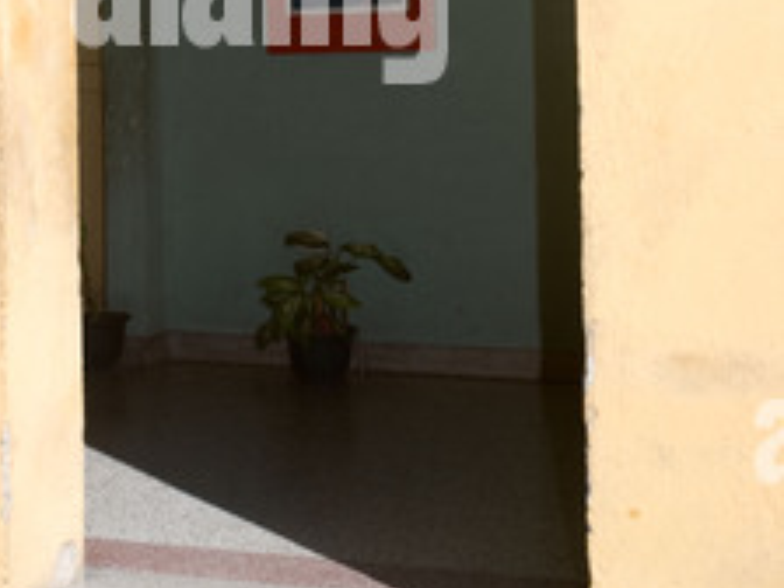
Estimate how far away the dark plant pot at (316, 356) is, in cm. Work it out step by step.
Edges: (286, 350), (353, 350)
Physical size ≈ 26.4 cm
Apparent size = 353 - 286 = 67 px
Focal length ≈ 1940 px
Distance = focal length × physical size / apparent size = 1940 × 26.4 / 67 = 764.4 cm
